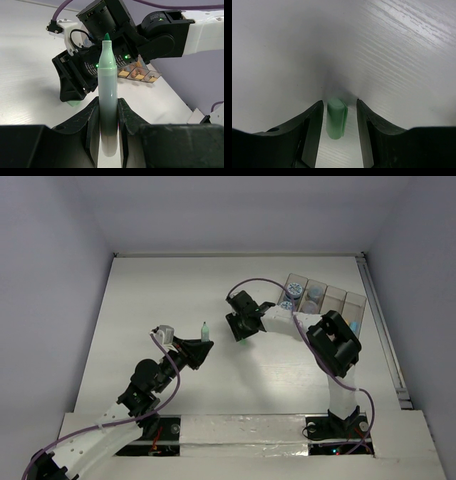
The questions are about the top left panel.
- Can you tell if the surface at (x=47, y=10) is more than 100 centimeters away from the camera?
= No.
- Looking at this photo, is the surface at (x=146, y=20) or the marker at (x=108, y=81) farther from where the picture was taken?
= surface at (x=146, y=20)
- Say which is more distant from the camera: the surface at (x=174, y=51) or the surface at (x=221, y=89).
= surface at (x=221, y=89)
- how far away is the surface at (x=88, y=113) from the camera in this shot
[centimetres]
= 10.1
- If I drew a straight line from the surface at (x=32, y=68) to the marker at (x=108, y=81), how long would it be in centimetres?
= 32.7
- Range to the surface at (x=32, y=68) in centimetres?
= 37.2
